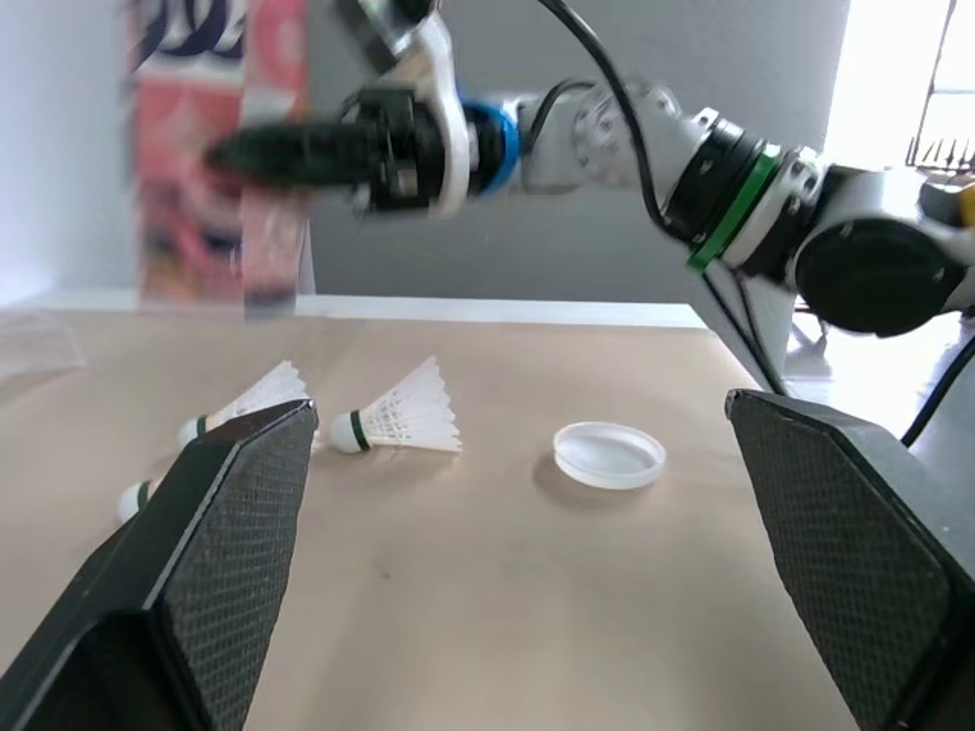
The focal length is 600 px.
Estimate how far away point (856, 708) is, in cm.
6.8
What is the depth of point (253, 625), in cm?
7.2
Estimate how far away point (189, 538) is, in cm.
6.1
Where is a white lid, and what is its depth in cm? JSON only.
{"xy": [604, 456], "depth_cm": 36.5}
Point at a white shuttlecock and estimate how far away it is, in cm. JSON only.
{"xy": [412, 418], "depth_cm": 36.4}
